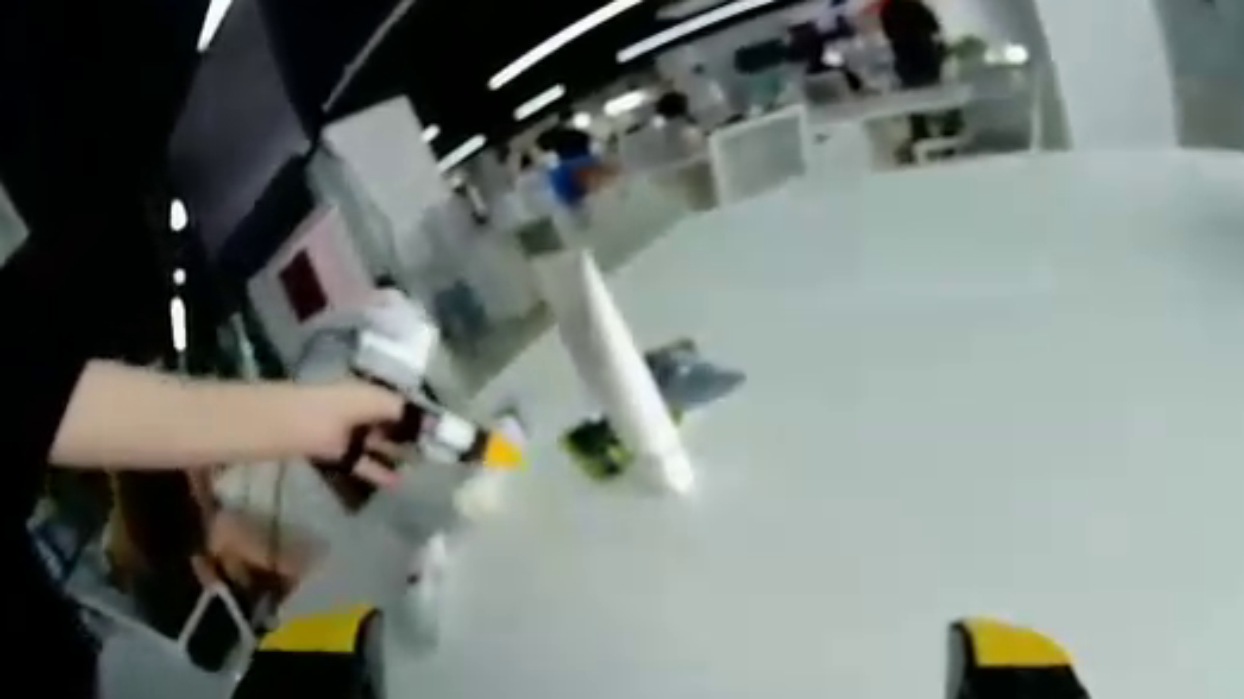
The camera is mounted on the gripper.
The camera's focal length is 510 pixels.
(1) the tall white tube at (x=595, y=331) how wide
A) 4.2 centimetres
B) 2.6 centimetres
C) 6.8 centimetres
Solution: A
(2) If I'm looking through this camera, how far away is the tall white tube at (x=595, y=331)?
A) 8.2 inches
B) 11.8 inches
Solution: B
